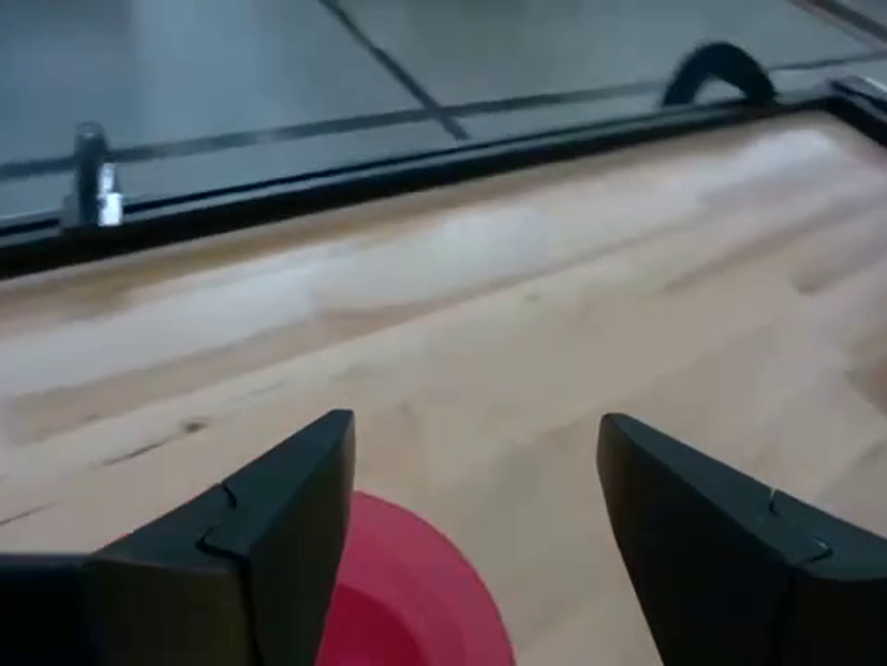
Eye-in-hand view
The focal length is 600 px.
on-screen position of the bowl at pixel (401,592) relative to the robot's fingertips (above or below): below
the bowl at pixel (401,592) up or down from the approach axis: down
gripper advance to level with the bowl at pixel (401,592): 8.3 cm
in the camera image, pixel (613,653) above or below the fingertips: below
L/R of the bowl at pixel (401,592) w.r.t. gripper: left
